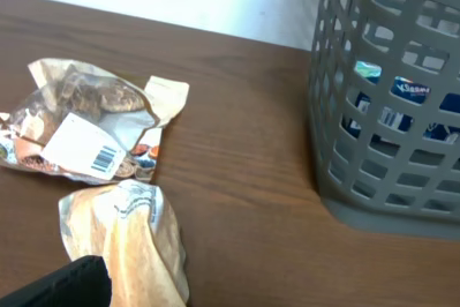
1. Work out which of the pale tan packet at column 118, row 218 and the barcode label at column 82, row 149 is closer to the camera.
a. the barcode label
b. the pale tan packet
b
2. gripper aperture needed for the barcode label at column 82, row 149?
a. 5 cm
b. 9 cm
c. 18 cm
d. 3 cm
a
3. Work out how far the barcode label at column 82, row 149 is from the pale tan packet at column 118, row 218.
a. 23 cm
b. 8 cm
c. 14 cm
b
